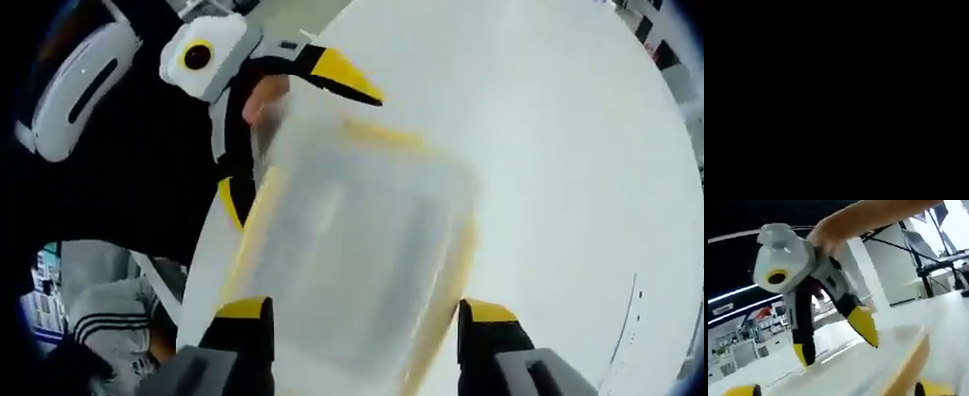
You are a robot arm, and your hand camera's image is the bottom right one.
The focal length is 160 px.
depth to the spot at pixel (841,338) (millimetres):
642
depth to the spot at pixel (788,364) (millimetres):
556
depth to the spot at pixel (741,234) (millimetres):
2285
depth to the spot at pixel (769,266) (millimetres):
177
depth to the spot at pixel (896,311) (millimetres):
708
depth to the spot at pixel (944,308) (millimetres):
429
